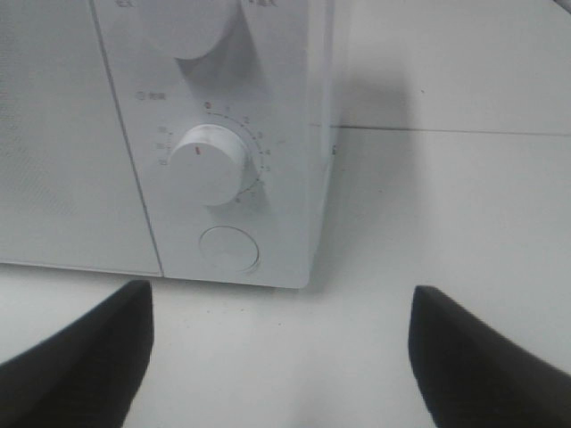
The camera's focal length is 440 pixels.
Does the round button at pixel (228, 249) appear on the right-hand side relative to the gripper? True or false?
=> False.
Does the timer knob at pixel (211, 160) appear on the right-hand side relative to the gripper? True or false?
=> False.
If we only count the gripper's forward direction, how far is the round button at pixel (228, 249) from the fingertips, in centimetres?
=> 13.1 cm.
Would the hand remain short of the timer knob at pixel (211, 160) following a 8 cm forward move along its axis? True or false?
=> True.
